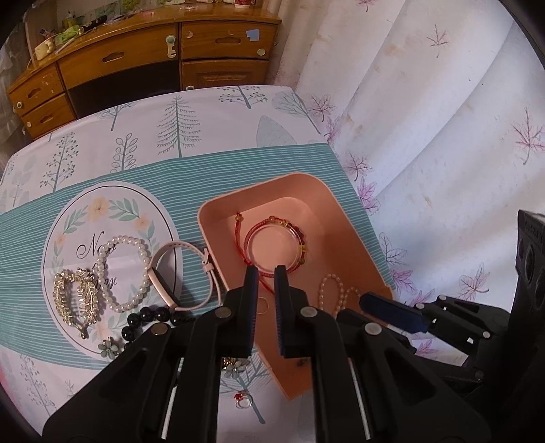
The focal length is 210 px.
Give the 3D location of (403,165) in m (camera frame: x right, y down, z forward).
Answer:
(0.235, -0.085, 0.300)

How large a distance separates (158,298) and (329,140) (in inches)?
19.53

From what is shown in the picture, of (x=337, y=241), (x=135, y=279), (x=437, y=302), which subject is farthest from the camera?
(x=337, y=241)

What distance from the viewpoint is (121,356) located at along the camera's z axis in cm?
4.6

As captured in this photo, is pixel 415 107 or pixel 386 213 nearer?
pixel 415 107

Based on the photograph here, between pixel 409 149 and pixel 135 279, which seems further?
pixel 409 149

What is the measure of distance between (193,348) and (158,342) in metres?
0.015

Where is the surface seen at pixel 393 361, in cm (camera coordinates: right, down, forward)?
(4.4, 5.1, 4.9)

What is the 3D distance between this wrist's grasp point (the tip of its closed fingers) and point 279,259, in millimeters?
78

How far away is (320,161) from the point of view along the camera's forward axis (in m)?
0.282

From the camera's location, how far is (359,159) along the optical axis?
0.451 m

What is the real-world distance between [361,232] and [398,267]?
21.9 cm

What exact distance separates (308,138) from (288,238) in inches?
6.51

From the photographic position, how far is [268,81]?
2.377ft

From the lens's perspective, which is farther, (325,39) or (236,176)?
(325,39)

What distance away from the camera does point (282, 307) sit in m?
0.084

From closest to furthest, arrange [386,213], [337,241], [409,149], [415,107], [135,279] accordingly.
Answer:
1. [135,279]
2. [337,241]
3. [415,107]
4. [409,149]
5. [386,213]

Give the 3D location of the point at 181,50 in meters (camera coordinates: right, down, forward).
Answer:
(-0.297, -0.567, 0.514)

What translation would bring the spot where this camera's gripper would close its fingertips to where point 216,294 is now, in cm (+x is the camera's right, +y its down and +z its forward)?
(-4.7, 3.9, 5.0)

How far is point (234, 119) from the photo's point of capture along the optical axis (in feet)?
0.942

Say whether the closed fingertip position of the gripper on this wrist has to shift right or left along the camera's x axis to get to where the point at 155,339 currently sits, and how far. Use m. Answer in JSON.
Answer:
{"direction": "left", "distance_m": 0.040}

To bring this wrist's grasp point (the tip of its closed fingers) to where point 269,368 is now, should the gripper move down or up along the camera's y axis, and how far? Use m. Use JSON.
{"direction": "down", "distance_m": 0.076}

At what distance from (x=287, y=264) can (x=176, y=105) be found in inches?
11.40

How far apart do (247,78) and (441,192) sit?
0.779 m

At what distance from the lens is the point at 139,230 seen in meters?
0.191

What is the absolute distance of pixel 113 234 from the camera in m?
0.181

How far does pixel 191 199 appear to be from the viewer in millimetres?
219
